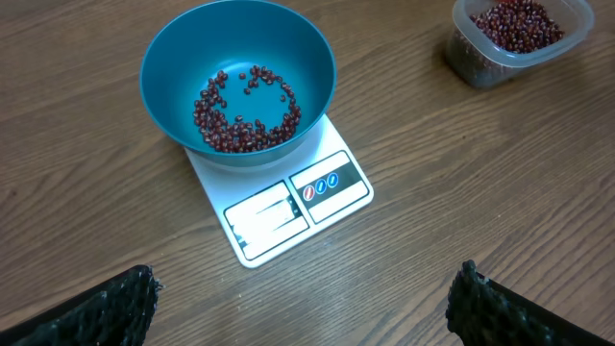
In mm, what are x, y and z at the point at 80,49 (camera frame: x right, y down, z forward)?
(-291, -158, 393)

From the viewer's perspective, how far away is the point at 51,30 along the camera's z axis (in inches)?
15.83

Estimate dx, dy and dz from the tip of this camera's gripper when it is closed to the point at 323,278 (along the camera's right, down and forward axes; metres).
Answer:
(0.015, 0.069, 0.210)

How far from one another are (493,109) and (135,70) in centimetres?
45.4

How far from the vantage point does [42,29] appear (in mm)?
402

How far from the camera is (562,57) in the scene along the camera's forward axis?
1.432 ft

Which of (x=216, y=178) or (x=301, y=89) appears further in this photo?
(x=301, y=89)

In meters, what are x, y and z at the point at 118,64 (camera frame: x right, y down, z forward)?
(-0.238, -0.136, 0.388)

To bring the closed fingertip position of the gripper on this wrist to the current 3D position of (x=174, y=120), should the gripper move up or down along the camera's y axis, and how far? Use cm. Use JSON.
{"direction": "up", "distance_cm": 8.3}

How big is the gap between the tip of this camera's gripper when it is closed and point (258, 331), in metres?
0.22

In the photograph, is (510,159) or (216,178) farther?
(510,159)

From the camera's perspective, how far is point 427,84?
40.4 centimetres

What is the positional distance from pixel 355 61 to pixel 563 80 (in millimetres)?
287

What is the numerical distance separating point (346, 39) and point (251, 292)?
0.34 meters

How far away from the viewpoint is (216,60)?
334mm

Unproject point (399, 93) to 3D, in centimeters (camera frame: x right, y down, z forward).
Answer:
(11.5, -10.1, 39.6)

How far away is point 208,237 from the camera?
0.31m

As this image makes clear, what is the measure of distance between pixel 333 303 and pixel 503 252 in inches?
7.38

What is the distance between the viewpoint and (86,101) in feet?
1.20

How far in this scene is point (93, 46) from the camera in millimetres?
397

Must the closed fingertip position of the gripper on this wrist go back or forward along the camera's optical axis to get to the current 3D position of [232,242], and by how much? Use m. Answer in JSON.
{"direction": "forward", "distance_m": 0.200}

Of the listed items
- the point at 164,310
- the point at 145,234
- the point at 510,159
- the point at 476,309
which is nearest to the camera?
the point at 476,309

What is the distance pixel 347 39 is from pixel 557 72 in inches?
11.56

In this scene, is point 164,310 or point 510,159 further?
point 510,159

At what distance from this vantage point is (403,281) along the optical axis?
0.31m

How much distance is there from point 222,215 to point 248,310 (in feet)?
0.30

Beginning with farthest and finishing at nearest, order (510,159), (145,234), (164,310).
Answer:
1. (510,159)
2. (145,234)
3. (164,310)
